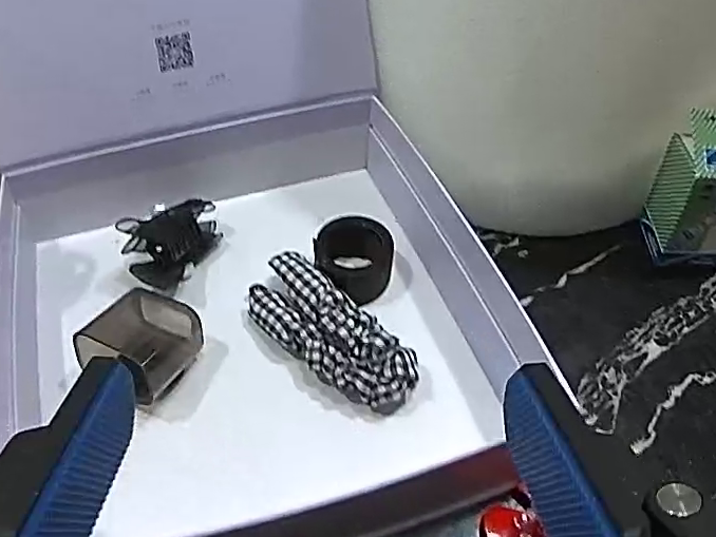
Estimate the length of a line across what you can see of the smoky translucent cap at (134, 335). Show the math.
Actual size ≈ 4.8 cm
Endpoints: (100, 313), (187, 370)
Size in the image = sqrt((187 - 100)^2 + (370 - 313)^2) = 104 px
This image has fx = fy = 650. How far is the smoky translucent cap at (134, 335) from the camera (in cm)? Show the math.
Distance = focal length * actual size / size in the image = 650 * 4.8 / 104 = 30.0 cm
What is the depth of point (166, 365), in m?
0.28
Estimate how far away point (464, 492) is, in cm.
24.4
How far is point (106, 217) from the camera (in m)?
0.37
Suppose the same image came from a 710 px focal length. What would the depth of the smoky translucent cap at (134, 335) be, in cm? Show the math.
Distance = focal length * actual size / size in the image = 710 * 4.8 / 104 = 32.8 cm
